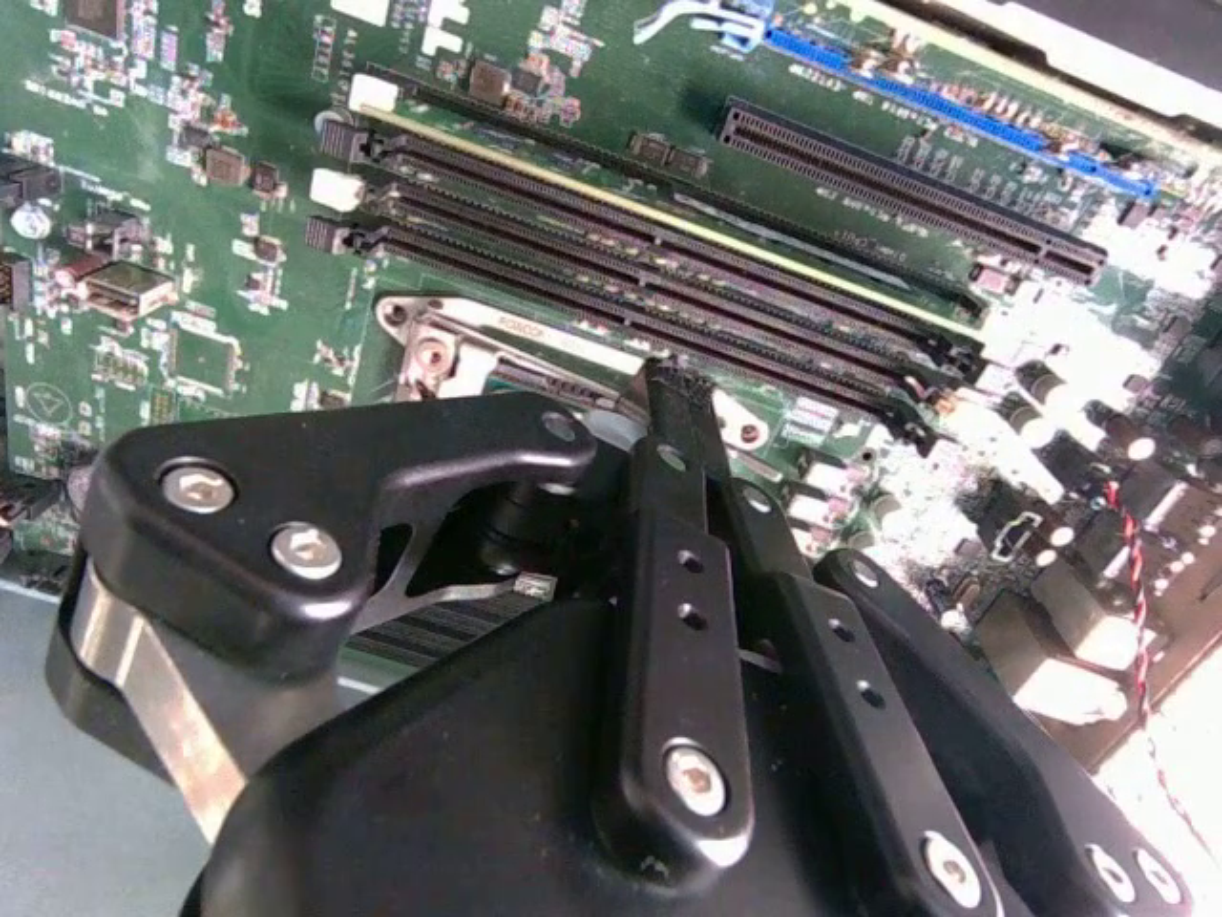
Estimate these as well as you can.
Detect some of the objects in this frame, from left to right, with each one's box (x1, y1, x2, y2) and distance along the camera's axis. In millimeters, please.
1. green computer motherboard: [0, 0, 1222, 619], 174 mm
2. red and white wire: [1106, 481, 1214, 860], 175 mm

